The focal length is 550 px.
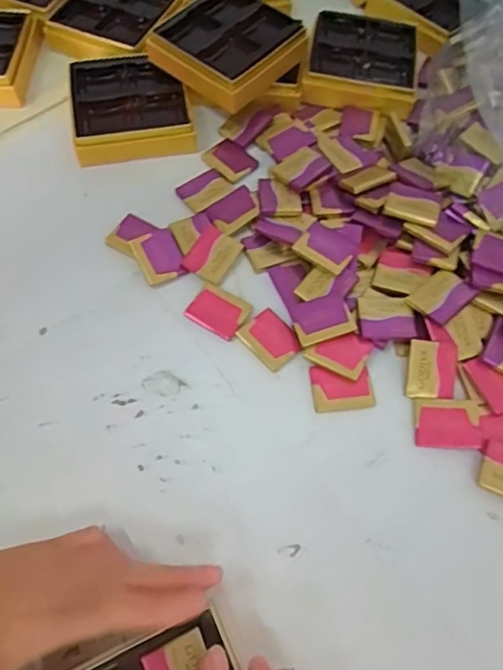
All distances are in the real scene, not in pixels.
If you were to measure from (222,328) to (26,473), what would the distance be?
0.156 meters

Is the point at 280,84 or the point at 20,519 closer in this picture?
the point at 20,519

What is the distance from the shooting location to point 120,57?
0.485 meters

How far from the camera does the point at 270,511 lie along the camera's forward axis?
0.332 m

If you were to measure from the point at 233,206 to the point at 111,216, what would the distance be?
0.096 meters

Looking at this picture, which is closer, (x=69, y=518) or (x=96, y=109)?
(x=69, y=518)

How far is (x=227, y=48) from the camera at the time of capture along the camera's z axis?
456mm

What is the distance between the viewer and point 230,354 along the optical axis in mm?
378

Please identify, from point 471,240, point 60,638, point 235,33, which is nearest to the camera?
point 60,638

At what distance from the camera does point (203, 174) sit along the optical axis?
1.477ft

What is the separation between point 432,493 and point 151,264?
0.809ft

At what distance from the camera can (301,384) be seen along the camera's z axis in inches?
14.45

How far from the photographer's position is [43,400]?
36.2 cm

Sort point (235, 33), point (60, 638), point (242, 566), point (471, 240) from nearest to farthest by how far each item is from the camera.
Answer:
1. point (60, 638)
2. point (242, 566)
3. point (471, 240)
4. point (235, 33)

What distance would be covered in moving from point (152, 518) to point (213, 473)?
4.5 cm

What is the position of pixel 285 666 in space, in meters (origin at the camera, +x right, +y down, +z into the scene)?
(0.018, 0.178, 0.295)

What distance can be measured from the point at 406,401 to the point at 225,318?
5.34 inches

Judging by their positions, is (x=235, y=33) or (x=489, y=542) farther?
(x=235, y=33)

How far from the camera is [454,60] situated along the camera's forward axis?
0.472 metres

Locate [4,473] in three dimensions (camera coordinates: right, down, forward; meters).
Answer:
(-0.153, 0.086, 0.341)

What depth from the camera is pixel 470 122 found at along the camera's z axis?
43.8 centimetres

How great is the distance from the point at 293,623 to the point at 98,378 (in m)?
0.193

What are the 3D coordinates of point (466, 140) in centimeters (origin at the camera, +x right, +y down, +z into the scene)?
(16.8, -15.3, 42.9)
